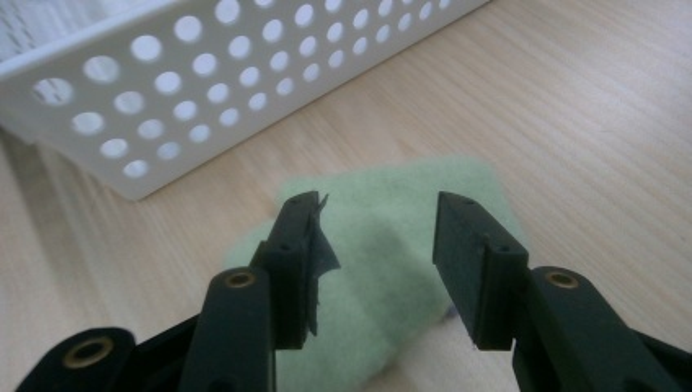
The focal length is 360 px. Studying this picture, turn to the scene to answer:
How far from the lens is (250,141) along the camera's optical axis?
18.2cm

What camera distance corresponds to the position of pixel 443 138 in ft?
0.594

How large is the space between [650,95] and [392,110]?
0.461 ft

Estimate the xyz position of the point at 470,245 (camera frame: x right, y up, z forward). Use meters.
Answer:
(0.028, -0.011, 0.079)

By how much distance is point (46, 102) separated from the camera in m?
0.106

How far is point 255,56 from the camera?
143 millimetres

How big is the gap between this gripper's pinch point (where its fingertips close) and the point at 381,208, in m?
0.051

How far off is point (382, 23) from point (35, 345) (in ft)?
0.678

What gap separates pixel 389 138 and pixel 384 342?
0.097m

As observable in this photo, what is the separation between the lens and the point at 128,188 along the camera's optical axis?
15.5cm

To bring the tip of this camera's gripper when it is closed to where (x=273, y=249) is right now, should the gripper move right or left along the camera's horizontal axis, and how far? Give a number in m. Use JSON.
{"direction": "left", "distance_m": 0.024}

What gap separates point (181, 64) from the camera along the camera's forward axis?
4.90 inches

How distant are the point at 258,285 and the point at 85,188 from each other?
0.508ft

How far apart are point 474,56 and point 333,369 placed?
183 millimetres

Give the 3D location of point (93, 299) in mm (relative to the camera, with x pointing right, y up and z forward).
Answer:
(-105, -43, 147)

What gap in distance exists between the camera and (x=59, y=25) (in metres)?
0.228

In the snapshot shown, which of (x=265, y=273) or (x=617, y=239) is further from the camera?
(x=617, y=239)

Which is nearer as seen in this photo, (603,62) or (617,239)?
(617,239)

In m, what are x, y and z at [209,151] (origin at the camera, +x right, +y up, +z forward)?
(-0.064, 0.021, 0.168)

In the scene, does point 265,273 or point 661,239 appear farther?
point 661,239

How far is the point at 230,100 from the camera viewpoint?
0.153m

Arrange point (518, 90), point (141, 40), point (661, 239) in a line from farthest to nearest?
point (518, 90) → point (661, 239) → point (141, 40)

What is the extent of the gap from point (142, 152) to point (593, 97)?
22.6 cm

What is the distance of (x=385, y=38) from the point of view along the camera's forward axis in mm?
189

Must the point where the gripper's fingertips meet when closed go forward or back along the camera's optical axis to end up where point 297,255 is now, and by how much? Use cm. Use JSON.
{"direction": "back", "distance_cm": 4.1}

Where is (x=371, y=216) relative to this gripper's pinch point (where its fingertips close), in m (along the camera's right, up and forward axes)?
(0.003, -0.003, 0.049)

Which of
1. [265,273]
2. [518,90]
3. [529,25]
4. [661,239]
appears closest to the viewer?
[265,273]
